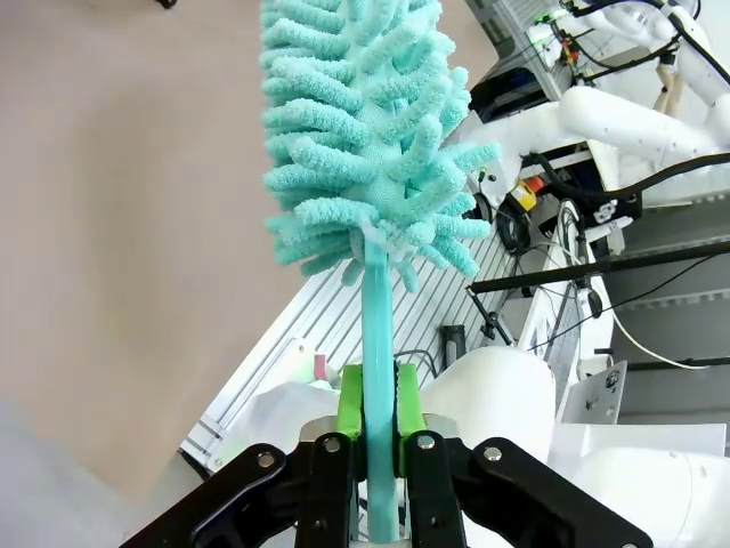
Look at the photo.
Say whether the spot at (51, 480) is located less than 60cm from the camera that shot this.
yes
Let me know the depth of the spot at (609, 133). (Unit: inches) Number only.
29.2
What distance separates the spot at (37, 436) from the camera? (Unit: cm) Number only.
26.3
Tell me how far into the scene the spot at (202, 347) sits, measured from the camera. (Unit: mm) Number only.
390
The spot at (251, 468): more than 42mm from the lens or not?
yes
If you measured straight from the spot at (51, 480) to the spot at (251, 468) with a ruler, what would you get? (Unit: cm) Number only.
33.6
